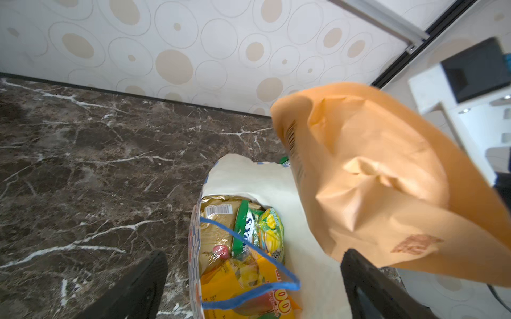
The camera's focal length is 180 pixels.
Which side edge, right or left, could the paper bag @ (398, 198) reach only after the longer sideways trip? Left
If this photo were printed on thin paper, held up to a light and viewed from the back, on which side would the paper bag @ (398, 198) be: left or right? Left
